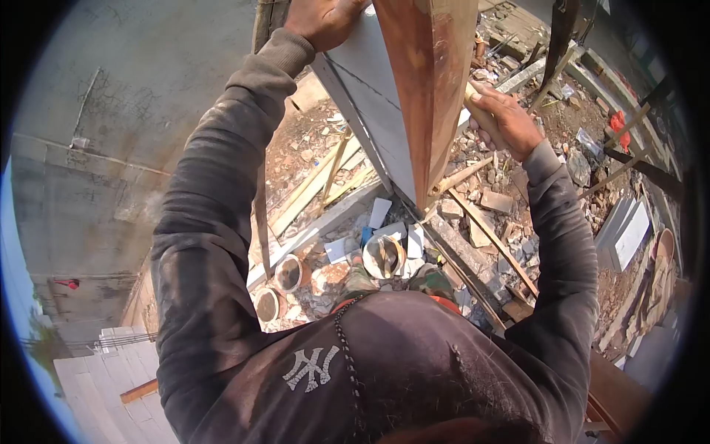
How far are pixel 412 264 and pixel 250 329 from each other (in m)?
1.316

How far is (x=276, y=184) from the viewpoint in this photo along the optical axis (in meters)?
1.964

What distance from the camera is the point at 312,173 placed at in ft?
6.135

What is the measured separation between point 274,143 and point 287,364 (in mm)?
2217

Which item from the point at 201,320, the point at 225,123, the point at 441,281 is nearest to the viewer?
the point at 201,320

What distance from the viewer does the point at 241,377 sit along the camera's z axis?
16.3 cm

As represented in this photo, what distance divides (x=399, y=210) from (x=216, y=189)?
1364 mm

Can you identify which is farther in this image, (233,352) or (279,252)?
(279,252)

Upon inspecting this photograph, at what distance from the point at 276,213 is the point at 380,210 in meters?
0.917

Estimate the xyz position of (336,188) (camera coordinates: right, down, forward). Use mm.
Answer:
(-108, -272, 1784)

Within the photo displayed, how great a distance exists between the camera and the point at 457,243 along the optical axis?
1.209 m

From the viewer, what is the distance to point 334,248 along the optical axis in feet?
4.883

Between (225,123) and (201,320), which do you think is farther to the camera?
(225,123)

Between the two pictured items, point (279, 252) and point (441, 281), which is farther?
point (279, 252)

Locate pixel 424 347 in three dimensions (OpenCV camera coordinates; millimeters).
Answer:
(88, 148, 231)

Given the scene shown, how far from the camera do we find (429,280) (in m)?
0.804

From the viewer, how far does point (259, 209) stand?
72.3 centimetres

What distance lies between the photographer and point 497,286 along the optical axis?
1110mm

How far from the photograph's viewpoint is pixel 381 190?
147.7 cm

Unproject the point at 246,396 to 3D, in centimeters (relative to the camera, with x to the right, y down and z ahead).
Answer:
(-9.4, 15.6, 14.5)

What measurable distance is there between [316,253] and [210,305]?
145.5 centimetres

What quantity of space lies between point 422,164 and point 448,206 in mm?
961

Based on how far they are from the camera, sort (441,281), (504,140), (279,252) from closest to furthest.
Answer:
(504,140), (441,281), (279,252)
